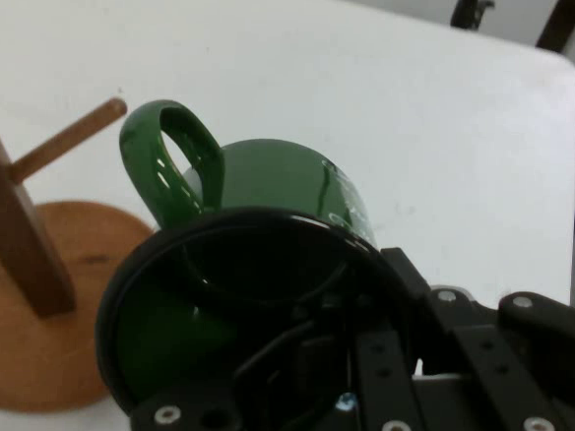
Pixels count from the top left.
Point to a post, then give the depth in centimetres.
(7, 223), 29 centimetres

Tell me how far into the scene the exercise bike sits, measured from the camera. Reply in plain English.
There isn't an exercise bike in this view.

